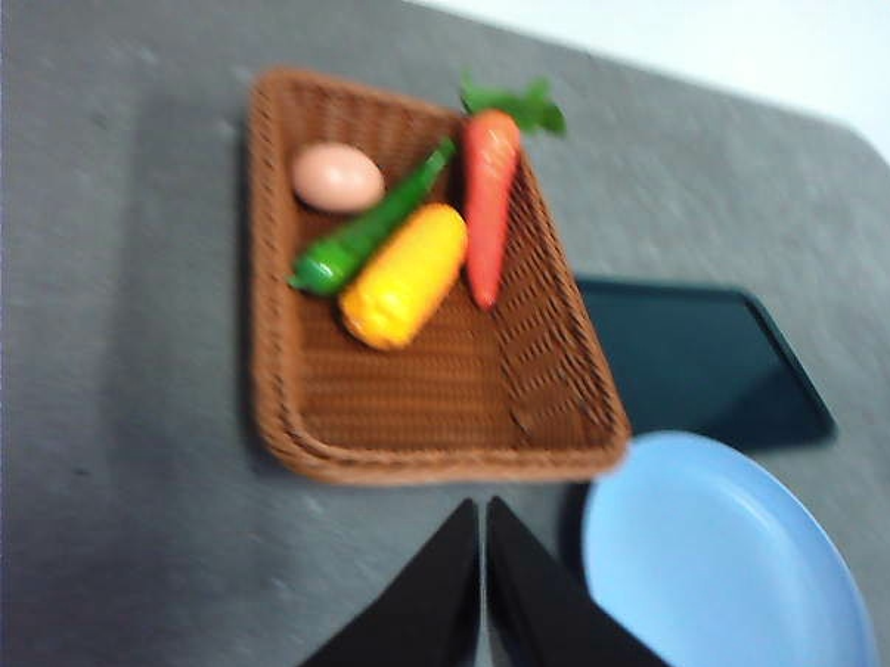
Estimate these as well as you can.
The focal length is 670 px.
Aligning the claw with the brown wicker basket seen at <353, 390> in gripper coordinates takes 7 centimeters to the left and 8 centimeters down.
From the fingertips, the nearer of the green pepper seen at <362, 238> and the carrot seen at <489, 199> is the green pepper.
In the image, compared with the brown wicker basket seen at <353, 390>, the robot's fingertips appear lower.
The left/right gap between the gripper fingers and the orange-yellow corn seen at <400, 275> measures 5 centimeters to the left.
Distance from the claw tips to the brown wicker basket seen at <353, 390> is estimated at 27 centimeters.
